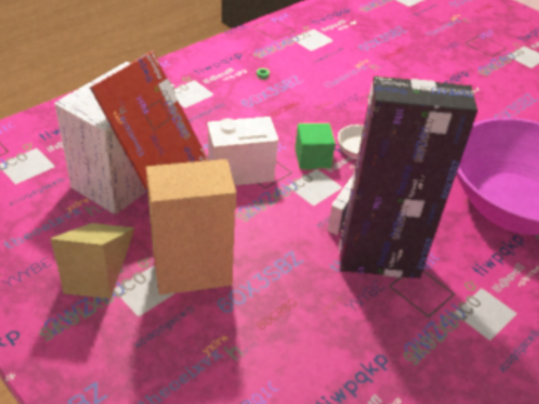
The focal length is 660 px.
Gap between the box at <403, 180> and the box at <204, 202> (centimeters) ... 13 cm
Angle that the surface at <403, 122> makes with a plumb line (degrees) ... 0 degrees
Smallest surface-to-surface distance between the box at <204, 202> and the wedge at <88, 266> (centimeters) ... 4 cm
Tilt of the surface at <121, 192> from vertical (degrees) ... 0 degrees
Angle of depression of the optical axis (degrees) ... 44 degrees
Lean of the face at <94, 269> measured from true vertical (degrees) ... 0 degrees
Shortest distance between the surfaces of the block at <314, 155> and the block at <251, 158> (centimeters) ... 4 cm
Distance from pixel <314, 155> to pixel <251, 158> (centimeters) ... 10 cm
